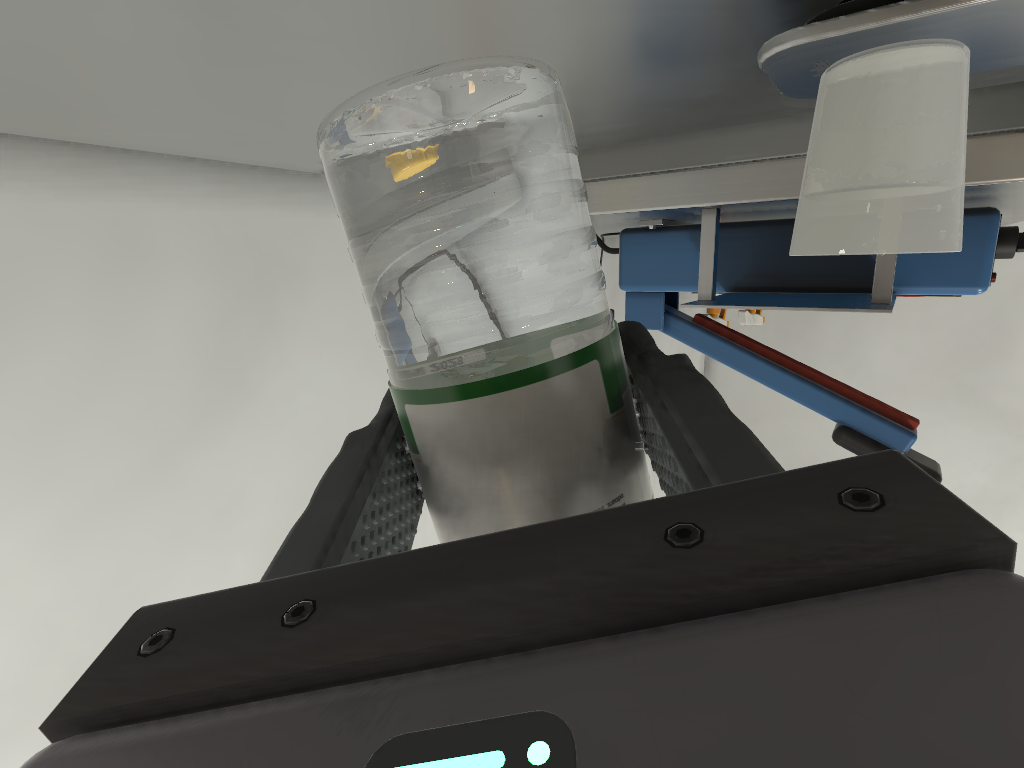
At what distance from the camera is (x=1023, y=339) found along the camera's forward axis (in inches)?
49.41

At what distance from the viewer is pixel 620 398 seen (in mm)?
134

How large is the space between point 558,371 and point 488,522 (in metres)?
0.04

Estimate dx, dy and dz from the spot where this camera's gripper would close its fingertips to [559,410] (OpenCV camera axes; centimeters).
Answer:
(0.7, 0.7, -6.4)

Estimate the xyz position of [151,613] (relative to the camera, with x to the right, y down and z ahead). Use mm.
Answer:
(-53, 34, 80)

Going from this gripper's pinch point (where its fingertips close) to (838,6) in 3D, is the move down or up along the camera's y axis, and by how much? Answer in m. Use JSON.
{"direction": "up", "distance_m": 0.128}

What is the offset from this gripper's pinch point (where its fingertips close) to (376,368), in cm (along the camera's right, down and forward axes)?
(-15.8, -1.7, 43.8)

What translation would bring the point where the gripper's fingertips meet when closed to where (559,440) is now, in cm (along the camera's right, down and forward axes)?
(0.8, 1.4, -6.3)

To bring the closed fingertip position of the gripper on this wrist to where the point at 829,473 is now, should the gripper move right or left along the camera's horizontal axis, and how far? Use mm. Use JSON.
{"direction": "right", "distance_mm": 37}

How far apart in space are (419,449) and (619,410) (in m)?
0.05

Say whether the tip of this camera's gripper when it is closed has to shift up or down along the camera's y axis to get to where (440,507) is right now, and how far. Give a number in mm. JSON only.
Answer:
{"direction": "down", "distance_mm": 32}

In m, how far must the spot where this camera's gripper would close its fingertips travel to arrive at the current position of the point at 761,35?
0.18

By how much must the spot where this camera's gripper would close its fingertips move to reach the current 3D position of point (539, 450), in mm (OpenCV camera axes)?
(3, 16, -63)

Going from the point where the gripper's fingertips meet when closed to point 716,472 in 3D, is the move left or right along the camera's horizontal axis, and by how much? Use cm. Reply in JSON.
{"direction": "right", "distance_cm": 3.1}

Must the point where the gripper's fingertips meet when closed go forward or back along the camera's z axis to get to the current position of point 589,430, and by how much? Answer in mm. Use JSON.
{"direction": "back", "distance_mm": 60}

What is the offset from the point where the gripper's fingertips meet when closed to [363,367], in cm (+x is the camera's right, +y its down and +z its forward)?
(-16.9, -1.7, 42.3)

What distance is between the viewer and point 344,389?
591 mm

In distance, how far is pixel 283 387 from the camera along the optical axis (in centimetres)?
53.1

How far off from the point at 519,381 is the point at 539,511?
0.03m

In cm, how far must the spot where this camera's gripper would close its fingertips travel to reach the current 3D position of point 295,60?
17.7
